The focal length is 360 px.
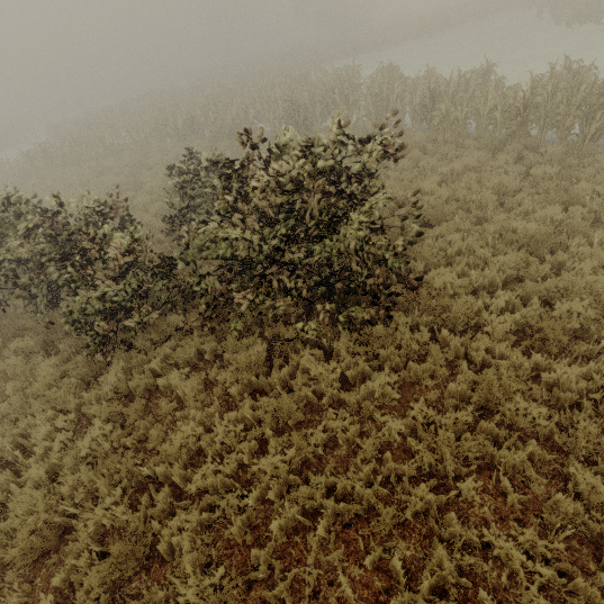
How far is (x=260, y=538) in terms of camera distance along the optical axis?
4533 mm

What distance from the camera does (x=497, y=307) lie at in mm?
6529

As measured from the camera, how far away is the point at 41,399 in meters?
6.73

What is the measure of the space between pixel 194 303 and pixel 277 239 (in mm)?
4099

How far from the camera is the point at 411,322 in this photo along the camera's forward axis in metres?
6.78

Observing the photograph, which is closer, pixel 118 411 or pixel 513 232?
pixel 118 411

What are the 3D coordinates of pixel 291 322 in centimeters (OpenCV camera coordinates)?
(-21, 39, 713)

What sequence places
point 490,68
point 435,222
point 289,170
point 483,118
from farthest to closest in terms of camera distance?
1. point 490,68
2. point 483,118
3. point 435,222
4. point 289,170

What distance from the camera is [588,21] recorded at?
26027 mm

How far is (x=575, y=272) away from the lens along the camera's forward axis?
6582 millimetres

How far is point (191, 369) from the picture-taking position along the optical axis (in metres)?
7.05

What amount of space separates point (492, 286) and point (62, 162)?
28266 mm

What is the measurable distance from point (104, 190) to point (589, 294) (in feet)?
62.6

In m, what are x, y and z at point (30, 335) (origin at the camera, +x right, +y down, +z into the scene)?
(-6.66, 0.82, 8.58)

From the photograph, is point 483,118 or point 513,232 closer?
point 513,232

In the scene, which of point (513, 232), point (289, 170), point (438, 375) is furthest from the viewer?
point (513, 232)

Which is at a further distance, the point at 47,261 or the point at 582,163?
the point at 582,163

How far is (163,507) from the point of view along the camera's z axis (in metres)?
4.83

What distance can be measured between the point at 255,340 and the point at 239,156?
12492mm

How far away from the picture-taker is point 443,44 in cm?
3362

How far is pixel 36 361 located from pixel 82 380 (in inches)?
54.8

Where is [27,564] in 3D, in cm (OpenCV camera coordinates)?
(-374, 356, 479)
